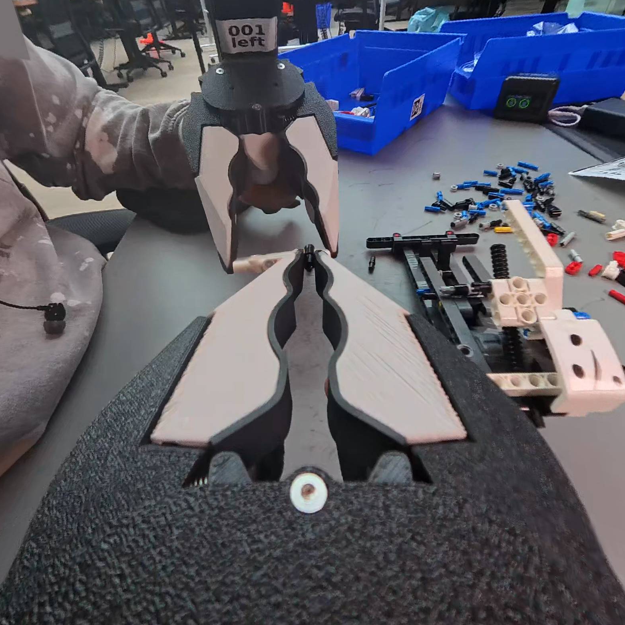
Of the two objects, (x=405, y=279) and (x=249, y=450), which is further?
(x=405, y=279)

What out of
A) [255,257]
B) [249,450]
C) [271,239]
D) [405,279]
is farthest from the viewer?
[271,239]

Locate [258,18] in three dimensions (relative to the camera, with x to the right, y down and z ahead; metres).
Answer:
(-0.034, -0.185, 0.186)

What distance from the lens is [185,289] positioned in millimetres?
286

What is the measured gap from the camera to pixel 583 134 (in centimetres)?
44.6

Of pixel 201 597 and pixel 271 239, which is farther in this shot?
pixel 271 239

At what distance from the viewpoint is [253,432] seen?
70mm

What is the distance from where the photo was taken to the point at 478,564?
0.048 metres

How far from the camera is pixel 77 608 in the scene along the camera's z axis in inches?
1.73

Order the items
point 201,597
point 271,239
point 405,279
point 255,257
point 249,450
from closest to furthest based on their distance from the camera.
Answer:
point 201,597
point 249,450
point 255,257
point 405,279
point 271,239

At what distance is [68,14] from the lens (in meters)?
2.436

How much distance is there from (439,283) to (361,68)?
62.5 centimetres

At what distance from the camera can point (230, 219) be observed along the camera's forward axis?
18.8cm

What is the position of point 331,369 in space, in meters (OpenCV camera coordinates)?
(0.005, 0.013, 0.080)

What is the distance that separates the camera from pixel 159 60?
372.9 cm

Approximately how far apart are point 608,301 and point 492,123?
39.0cm

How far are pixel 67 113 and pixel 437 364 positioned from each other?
0.441 metres

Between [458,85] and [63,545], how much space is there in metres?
0.722

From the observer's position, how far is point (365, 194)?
0.373 meters

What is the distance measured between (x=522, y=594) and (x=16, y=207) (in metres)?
0.341

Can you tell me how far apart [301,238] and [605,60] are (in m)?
0.600

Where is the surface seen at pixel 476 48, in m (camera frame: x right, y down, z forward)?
(0.338, -0.545, 0.612)

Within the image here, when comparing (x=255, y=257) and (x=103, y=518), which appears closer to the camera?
(x=103, y=518)
